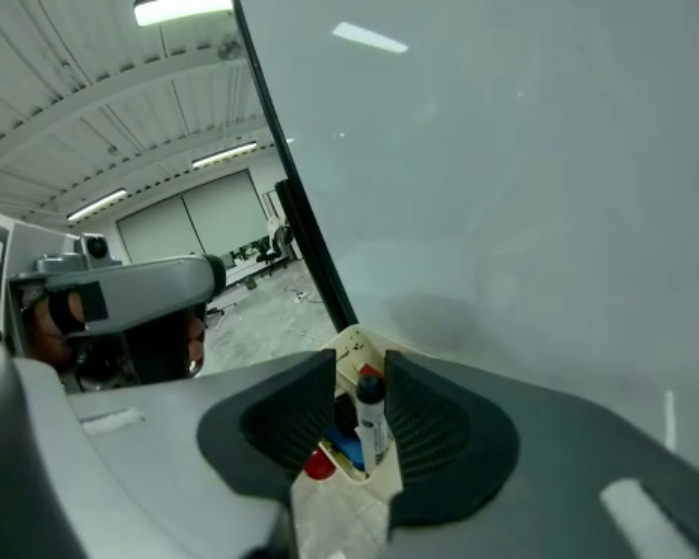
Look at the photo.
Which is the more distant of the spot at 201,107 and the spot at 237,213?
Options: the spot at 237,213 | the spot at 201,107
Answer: the spot at 237,213
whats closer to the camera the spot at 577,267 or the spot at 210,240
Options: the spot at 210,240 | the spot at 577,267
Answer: the spot at 577,267
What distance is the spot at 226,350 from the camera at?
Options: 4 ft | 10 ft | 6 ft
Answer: 10 ft
